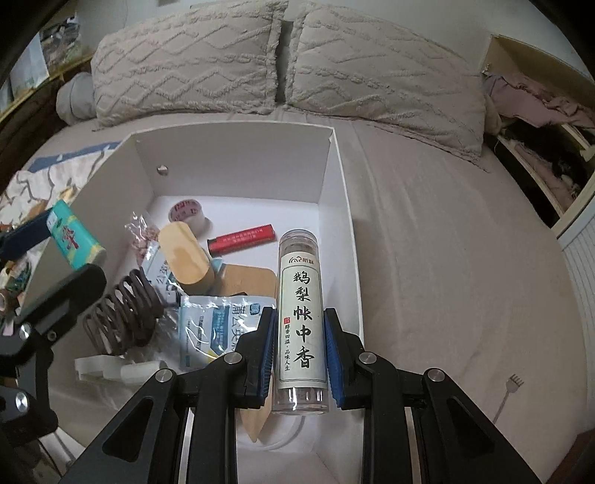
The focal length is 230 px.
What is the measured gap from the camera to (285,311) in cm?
10.4

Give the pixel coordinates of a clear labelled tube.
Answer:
(300, 317)

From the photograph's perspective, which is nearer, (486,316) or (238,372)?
(238,372)

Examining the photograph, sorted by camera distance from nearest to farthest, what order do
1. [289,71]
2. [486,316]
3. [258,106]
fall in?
[486,316], [289,71], [258,106]

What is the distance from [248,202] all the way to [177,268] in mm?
141

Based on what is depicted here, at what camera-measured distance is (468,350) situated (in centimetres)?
21.7

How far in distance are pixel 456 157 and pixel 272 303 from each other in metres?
0.691

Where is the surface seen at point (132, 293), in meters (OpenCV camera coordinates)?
(-0.151, 0.034, 0.167)

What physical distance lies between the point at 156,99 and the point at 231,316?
0.680 meters

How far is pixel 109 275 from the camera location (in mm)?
203

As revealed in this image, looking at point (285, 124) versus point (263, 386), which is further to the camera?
point (285, 124)

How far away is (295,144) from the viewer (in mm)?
234

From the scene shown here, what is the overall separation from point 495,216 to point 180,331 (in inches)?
24.58

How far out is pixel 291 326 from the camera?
0.098m

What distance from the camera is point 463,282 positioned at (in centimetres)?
27.7

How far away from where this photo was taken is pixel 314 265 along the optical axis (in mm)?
125

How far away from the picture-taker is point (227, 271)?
0.751 ft

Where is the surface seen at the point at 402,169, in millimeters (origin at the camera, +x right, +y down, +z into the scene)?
(214, -181, 422)
